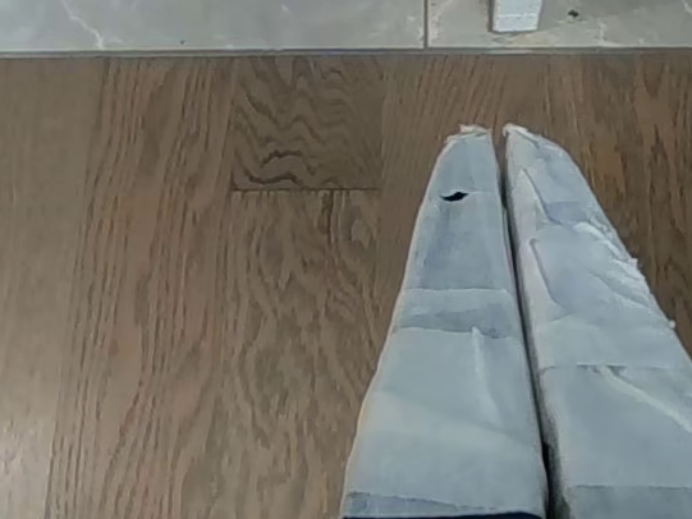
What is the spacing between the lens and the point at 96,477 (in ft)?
2.291

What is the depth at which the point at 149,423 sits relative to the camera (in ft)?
2.308

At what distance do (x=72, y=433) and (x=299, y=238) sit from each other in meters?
0.241

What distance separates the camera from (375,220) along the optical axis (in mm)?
725

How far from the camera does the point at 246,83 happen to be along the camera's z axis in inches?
30.25

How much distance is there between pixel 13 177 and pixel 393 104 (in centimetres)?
34.4

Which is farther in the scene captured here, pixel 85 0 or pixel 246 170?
pixel 85 0

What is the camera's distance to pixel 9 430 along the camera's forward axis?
0.715 meters

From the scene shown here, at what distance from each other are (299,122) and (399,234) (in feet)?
0.463

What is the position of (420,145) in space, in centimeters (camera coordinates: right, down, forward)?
(6.7, -10.2, 73.7)

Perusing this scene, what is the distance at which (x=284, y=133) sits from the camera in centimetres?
75.3

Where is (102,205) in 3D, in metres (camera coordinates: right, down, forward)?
(-0.211, -0.049, 0.753)

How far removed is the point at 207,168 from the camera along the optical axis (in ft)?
2.465

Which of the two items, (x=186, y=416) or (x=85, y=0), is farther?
(x=85, y=0)

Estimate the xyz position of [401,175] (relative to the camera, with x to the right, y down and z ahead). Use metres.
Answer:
(0.050, -0.074, 0.733)

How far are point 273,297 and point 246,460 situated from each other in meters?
0.133

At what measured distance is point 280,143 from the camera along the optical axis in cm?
75.0

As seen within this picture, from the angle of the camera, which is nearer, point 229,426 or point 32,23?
point 229,426

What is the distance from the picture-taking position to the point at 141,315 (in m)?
0.725

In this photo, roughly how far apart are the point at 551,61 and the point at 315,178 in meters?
0.241

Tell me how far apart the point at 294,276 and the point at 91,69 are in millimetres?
279
